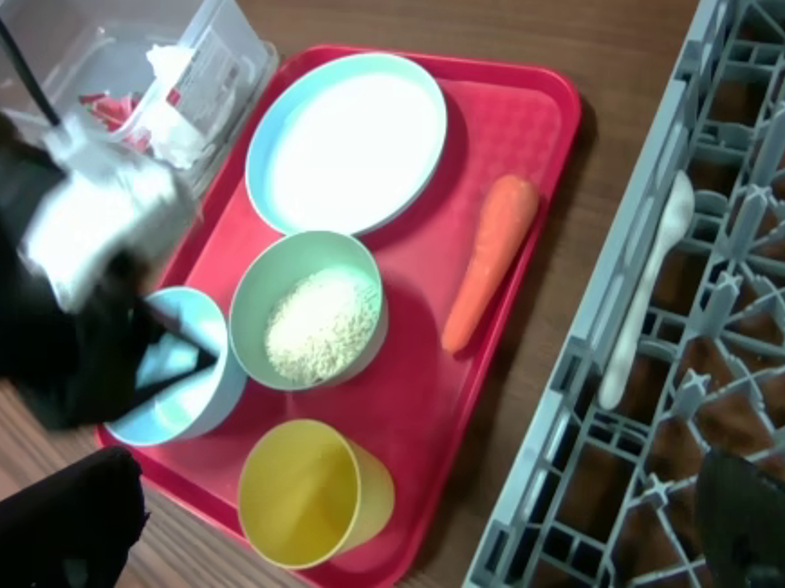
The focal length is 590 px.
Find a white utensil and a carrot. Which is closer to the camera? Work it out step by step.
White utensil: pixel (681, 201), depth ≈ 35.8 cm
Carrot: pixel (513, 197), depth ≈ 40.1 cm
Comparison: 35.8 < 40.1
Answer: white utensil
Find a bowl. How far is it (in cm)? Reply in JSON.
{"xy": [307, 253], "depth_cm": 44.3}
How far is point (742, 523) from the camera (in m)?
0.082
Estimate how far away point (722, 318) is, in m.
0.320
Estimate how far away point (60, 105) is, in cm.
68.2
